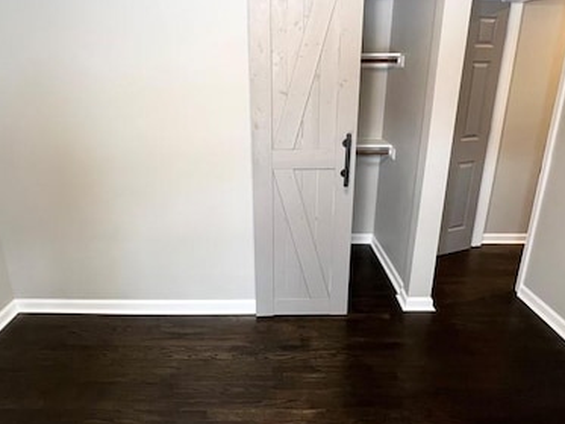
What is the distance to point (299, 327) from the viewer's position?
2.52 metres

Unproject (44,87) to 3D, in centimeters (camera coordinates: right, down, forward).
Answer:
(-136, -72, 200)

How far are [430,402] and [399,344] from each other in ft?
1.33

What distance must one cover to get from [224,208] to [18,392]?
1460 mm

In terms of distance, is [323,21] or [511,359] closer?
[323,21]

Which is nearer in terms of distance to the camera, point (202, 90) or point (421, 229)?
point (202, 90)

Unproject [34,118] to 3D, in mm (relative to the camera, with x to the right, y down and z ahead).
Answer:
(-1461, -556, 2067)

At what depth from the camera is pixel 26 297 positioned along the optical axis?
2.52 m

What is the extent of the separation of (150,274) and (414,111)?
2.05 metres

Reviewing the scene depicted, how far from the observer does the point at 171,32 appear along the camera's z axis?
193 cm

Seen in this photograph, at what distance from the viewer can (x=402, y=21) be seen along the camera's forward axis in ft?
8.47

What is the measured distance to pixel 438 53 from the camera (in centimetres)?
204

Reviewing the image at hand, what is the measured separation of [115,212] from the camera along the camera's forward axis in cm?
231

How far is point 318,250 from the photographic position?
2449mm

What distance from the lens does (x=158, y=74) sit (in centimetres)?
201

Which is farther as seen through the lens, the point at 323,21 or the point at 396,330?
the point at 396,330

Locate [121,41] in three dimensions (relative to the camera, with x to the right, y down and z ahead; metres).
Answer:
(-0.89, -0.95, 1.93)

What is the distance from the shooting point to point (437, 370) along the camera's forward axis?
221 centimetres

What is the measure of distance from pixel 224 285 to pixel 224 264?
0.52ft

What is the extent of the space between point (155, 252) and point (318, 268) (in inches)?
42.4

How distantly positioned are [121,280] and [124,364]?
1.78 feet
